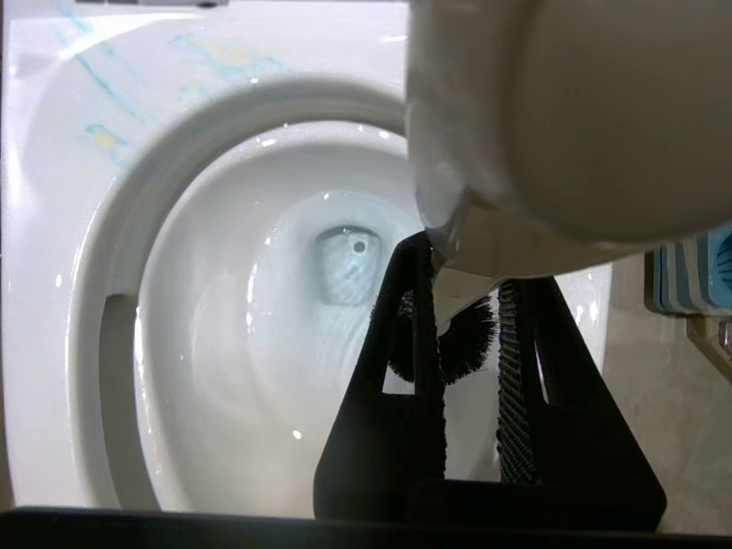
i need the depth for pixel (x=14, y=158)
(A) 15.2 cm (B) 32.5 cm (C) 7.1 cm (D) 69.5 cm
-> (B)
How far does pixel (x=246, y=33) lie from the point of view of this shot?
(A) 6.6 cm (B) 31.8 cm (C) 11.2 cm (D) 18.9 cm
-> (B)
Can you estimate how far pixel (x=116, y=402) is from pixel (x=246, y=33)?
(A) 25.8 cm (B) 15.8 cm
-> (A)
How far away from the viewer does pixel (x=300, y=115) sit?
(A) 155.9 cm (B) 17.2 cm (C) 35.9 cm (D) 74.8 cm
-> (C)
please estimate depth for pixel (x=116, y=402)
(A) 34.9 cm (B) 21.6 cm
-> (A)
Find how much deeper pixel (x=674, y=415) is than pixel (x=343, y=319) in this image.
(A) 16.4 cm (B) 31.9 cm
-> (A)
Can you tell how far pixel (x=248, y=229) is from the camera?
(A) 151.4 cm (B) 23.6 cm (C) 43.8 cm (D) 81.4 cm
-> (C)
